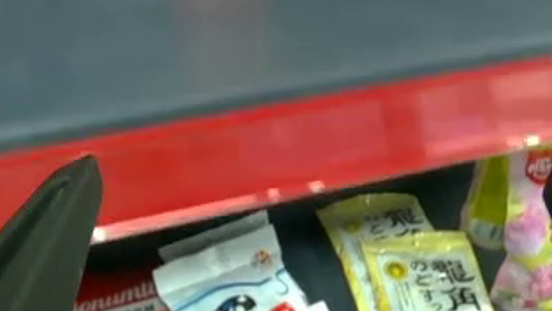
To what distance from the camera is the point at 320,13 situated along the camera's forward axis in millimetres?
291

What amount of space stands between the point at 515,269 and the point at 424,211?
0.159 metres

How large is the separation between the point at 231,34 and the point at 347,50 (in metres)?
0.056

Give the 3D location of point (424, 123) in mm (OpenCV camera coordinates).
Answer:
(65, -13, 251)

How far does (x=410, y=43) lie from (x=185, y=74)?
0.336ft

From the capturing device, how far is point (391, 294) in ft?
2.042

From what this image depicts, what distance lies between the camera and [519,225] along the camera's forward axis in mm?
569

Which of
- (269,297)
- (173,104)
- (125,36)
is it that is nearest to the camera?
(173,104)

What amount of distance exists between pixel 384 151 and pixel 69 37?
0.520 feet

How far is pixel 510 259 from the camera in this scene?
0.605 metres

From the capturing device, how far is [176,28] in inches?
11.15

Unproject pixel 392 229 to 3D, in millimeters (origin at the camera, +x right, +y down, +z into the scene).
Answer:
(145, 92, 701)

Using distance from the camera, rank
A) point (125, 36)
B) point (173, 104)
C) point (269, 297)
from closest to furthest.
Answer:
point (173, 104) < point (125, 36) < point (269, 297)

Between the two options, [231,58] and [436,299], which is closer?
[231,58]

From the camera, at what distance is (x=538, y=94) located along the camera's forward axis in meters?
0.262

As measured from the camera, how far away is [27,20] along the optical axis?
0.974ft

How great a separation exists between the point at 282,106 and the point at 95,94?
0.077 metres

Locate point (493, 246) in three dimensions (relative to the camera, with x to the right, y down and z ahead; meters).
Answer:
(0.264, 0.112, 0.684)

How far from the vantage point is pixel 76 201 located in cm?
11.2

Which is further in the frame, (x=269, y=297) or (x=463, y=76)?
(x=269, y=297)

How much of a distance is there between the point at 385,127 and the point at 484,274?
1.571 ft

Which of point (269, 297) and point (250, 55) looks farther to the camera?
point (269, 297)

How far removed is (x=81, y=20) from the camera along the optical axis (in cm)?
29.5
